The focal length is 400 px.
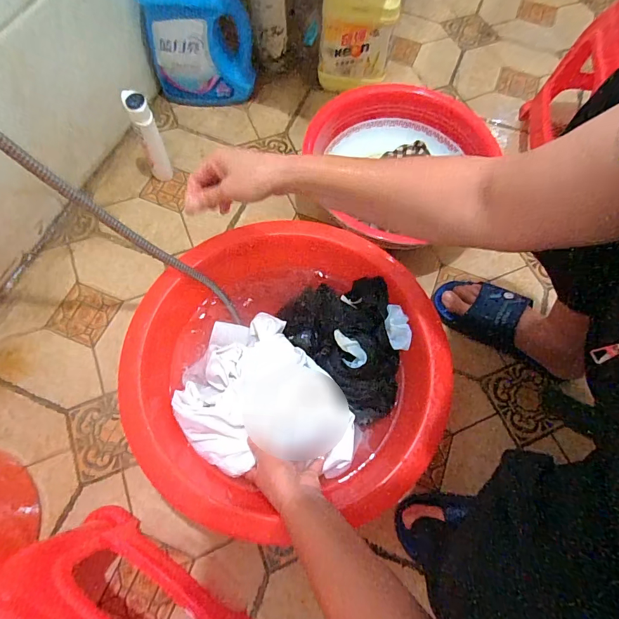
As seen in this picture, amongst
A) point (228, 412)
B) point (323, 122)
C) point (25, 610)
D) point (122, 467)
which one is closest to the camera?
point (25, 610)

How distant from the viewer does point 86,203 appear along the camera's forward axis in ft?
1.480

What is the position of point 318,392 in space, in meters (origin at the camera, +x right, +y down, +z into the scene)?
(0.012, 0.120, 0.576)

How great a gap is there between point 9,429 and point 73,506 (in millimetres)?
161

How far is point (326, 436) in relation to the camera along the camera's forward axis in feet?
1.822

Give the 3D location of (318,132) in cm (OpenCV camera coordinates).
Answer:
(1.9, -35.8, 80.0)

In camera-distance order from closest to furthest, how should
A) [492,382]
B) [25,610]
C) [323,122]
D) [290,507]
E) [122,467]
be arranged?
1. [25,610]
2. [290,507]
3. [122,467]
4. [492,382]
5. [323,122]

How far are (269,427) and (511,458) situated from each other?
1.261 ft

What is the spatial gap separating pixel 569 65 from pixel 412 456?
0.823 meters

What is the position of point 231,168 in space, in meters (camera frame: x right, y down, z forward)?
(-0.085, -0.154, 0.433)

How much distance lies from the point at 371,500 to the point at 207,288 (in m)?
0.371

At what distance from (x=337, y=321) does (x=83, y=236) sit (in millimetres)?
501

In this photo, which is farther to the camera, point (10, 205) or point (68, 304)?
point (68, 304)

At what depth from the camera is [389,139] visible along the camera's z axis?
0.816 metres

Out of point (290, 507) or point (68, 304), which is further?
point (68, 304)

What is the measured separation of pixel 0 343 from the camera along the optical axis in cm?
65.2

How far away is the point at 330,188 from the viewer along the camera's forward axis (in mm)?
430

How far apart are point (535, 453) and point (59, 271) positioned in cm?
85.6

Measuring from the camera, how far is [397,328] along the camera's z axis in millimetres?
565

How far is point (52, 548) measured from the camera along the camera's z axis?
0.410 metres

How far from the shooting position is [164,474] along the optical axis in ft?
1.590

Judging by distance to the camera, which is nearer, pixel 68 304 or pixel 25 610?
pixel 25 610

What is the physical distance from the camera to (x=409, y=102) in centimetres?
76.4
